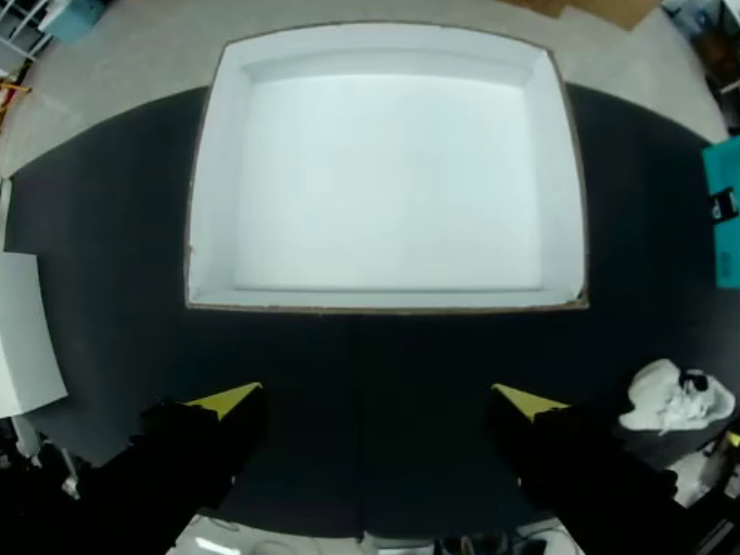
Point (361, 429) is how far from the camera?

Roughly 35.5 cm

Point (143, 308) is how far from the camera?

Roughly 36.4 cm

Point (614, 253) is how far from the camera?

Roughly 33.8 cm

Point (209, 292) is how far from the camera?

Roughly 29.2 cm

